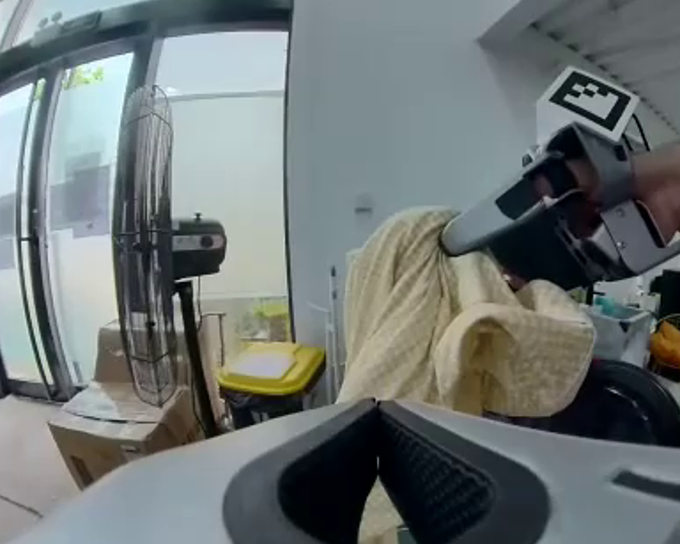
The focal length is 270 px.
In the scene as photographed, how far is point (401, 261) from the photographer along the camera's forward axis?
0.188 metres

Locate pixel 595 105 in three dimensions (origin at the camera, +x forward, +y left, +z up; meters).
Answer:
(0.117, -0.173, 0.117)

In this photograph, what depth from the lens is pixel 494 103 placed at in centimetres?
133.9

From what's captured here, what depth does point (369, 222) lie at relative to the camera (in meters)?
1.305

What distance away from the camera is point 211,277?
150.4 cm

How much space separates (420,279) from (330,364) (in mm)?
850

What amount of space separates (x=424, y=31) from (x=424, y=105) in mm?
523

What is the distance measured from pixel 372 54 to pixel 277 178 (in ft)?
2.852

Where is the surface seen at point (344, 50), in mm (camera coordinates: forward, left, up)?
(1159, 5, 1154)

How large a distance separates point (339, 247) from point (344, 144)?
507 mm

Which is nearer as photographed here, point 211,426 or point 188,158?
point 211,426

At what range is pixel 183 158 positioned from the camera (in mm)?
1404

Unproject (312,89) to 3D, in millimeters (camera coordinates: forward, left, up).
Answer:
(1168, 153, 894)

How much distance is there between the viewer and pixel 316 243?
126.8cm

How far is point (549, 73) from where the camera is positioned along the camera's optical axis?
1.387m

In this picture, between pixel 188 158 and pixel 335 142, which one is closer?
pixel 335 142

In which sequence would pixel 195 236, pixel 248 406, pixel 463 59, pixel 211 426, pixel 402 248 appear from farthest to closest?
pixel 463 59 → pixel 248 406 → pixel 211 426 → pixel 195 236 → pixel 402 248

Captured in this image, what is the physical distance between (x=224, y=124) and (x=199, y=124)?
0.499 ft

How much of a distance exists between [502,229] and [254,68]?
1.875 metres

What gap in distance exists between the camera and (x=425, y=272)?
18.0 centimetres

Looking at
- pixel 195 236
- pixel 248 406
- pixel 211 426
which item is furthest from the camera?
pixel 248 406

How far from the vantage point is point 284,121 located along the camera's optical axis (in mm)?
1248
